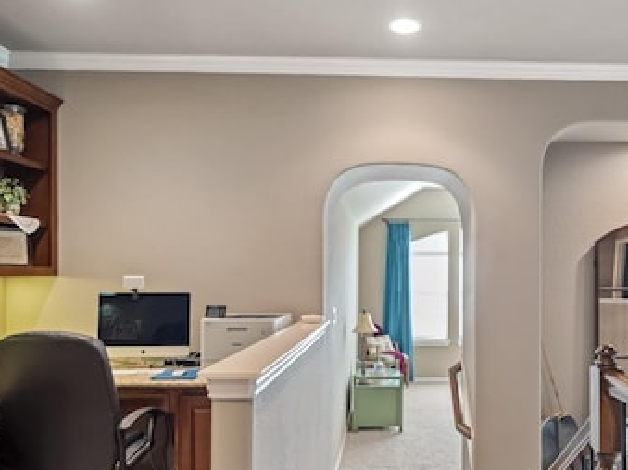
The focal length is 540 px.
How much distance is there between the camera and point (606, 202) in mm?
3726

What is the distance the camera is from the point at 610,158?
12.3 feet

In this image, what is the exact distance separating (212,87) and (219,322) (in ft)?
4.61

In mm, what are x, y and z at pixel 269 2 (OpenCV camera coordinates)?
(-178, -1061, 2675)

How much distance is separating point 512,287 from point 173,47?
7.66 feet

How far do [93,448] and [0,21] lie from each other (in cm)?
218

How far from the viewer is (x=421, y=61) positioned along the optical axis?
316 cm

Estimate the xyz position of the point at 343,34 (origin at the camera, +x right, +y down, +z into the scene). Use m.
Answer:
(0.18, -1.03, 2.92)

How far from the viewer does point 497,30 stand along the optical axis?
2.73 metres

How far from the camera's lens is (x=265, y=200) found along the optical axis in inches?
130

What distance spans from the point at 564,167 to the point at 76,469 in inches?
138

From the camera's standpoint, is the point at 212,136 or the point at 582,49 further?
the point at 212,136

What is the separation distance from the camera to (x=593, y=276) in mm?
3697

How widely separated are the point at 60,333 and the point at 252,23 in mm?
1716

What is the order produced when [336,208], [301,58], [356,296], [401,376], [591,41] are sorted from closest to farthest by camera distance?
[591,41], [301,58], [336,208], [401,376], [356,296]

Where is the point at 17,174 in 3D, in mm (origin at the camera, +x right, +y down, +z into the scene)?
(-1672, -324, 3510)

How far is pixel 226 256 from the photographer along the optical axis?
3.33 m

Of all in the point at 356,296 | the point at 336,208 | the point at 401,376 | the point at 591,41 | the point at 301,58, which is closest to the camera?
the point at 591,41

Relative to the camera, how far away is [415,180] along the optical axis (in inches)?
140

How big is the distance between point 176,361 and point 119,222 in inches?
34.9

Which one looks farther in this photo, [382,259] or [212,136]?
[382,259]

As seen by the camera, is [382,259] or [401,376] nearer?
[401,376]

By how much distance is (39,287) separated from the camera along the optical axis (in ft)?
11.4
